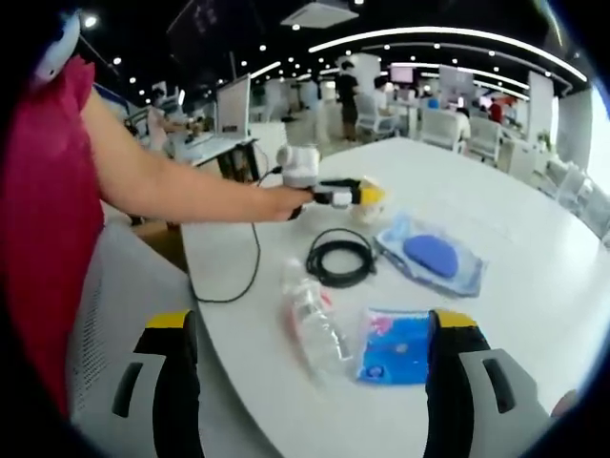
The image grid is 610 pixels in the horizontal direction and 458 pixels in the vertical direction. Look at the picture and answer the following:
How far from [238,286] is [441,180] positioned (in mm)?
658

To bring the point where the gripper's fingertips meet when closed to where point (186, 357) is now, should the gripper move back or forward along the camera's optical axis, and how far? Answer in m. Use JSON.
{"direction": "back", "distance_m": 0.068}

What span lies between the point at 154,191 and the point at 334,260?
30.0 centimetres

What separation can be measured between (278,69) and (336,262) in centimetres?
554.2

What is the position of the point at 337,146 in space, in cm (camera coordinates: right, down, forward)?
(53.3, -145.2, 351.9)

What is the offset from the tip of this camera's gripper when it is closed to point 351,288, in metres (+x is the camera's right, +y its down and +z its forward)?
(0.053, 0.041, 0.165)

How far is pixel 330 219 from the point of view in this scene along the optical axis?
17.55 inches

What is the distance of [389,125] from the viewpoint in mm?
2673

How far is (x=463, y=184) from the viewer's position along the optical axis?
0.52 meters

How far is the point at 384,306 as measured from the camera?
25.8cm

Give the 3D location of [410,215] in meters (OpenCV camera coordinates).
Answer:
(0.233, -0.023, 0.424)

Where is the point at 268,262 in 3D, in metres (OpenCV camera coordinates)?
(-0.074, 0.069, 0.359)

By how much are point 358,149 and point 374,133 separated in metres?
2.20

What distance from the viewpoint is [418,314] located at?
0.23 m

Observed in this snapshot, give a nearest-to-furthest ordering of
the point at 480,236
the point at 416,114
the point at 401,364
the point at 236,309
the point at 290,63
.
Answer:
1. the point at 401,364
2. the point at 236,309
3. the point at 480,236
4. the point at 416,114
5. the point at 290,63

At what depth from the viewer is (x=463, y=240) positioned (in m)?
0.33

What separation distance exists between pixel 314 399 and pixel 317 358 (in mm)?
55

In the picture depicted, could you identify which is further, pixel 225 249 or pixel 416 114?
pixel 416 114

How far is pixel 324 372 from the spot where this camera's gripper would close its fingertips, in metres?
0.14

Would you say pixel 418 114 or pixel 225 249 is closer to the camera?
pixel 225 249

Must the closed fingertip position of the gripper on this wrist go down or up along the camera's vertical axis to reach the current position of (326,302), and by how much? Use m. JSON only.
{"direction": "down", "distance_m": 0.035}

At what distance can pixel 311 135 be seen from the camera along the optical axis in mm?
4220

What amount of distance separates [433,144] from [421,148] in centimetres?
153.1

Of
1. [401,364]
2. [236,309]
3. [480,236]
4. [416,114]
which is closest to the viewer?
[401,364]

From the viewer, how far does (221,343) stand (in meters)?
0.23

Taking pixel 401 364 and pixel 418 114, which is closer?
pixel 401 364

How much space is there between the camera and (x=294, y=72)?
4.16m
